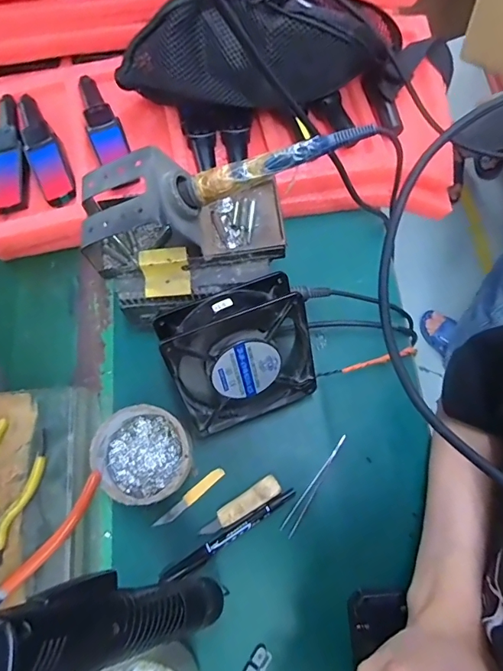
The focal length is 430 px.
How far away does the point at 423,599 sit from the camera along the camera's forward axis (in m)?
0.328

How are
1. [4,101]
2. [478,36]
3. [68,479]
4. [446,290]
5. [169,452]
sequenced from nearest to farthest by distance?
1. [68,479]
2. [169,452]
3. [4,101]
4. [478,36]
5. [446,290]

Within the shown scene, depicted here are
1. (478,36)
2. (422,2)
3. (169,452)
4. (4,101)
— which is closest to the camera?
(169,452)

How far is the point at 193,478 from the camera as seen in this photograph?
40.3cm

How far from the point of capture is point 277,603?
14.89 inches

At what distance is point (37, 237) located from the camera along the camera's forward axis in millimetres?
458

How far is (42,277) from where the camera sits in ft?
1.605

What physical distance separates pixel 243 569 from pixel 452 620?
16.9 cm

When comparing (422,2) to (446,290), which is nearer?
(422,2)

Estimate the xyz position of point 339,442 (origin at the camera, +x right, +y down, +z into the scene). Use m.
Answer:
(0.085, 0.104, 0.414)

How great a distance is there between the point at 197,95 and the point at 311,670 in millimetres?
541

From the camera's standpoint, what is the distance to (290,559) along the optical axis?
0.386 metres

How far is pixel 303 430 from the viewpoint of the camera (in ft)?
1.390

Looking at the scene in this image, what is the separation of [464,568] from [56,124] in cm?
58.9

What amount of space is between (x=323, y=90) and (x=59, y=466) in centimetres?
43.4

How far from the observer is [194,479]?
1.321ft

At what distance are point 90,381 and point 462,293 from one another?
1.204m

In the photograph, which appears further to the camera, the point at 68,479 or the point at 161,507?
the point at 161,507

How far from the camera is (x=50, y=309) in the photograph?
47.5 cm

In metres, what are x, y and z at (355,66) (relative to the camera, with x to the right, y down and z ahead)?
(0.100, -0.259, 0.413)

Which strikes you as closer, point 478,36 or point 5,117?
point 5,117

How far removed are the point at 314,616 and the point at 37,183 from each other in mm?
504

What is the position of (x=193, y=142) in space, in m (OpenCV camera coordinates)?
(-0.064, -0.213, 0.472)
